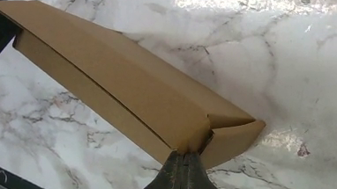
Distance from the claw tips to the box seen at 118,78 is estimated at 52 millimetres.
